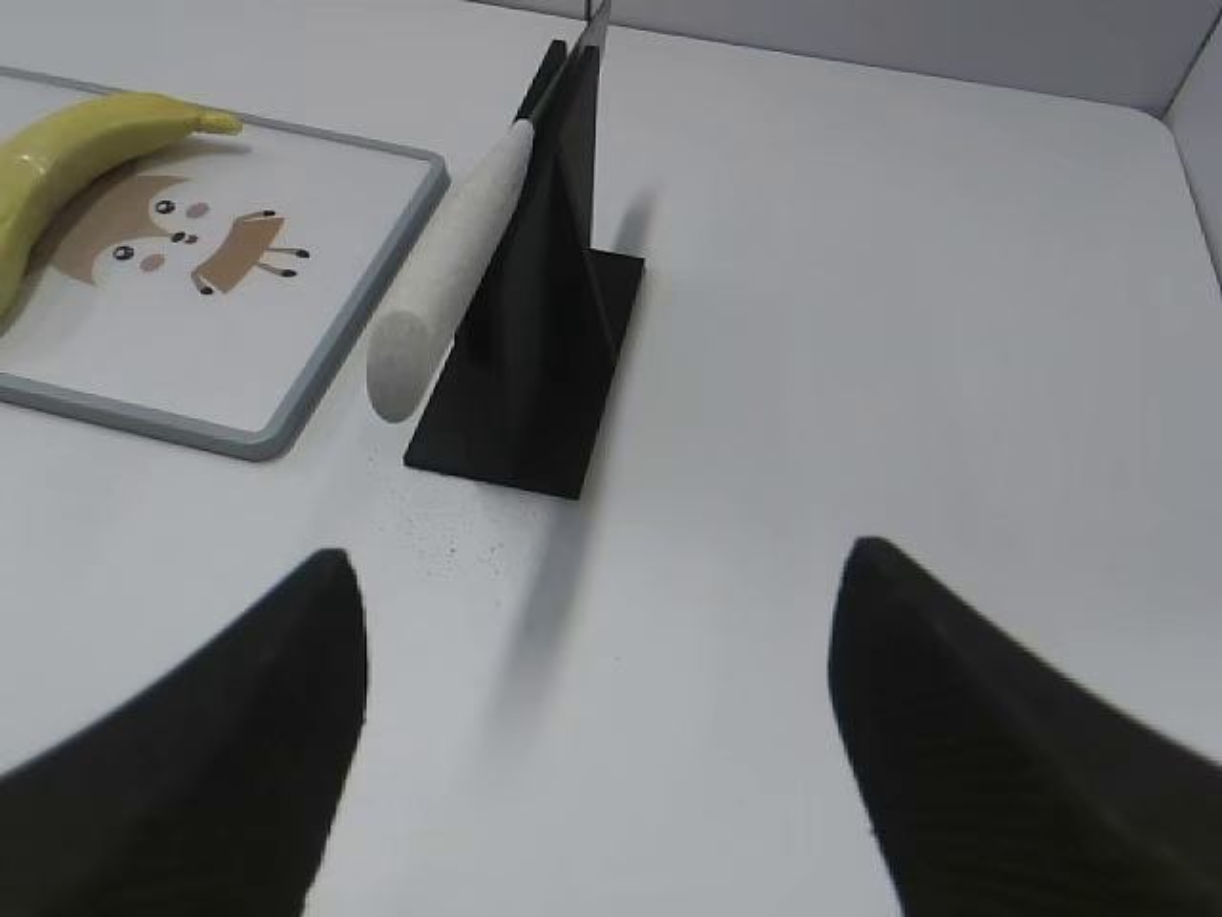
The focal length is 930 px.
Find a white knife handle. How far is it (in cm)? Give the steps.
Pixel: (426, 300)
Edge pixels: (413, 248), (479, 282)
Size in pixels = √((479 - 413)² + (282 - 248)²) = 74 px
Real size ≈ 2.3 cm
Distance from the camera = focal length · real size / size in pixels = 930 · 2.3 / 74 = 28.9 cm
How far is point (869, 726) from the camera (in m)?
0.105
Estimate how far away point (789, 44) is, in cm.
64.3
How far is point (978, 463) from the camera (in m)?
0.426
